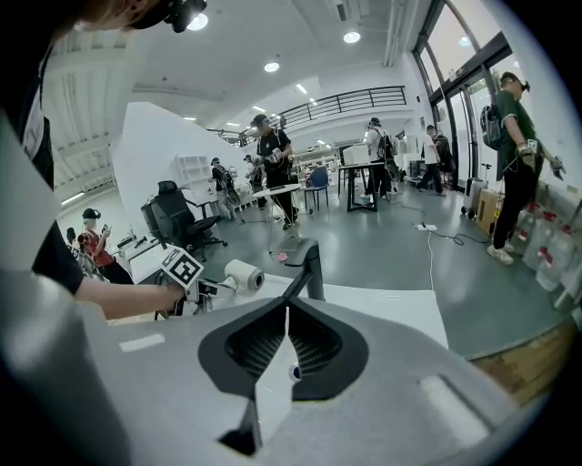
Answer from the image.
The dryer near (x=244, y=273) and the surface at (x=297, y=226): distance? About 1.65 m, straight-line.
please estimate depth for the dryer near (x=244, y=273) I'd say 0.38 m.
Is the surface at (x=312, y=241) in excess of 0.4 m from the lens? No.
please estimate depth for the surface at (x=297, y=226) Looks like 2.01 m.
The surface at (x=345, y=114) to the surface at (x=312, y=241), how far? 5.97 m or so.
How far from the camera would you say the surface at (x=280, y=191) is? That's 1.16 m.
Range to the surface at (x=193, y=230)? It's about 1.52 m away.
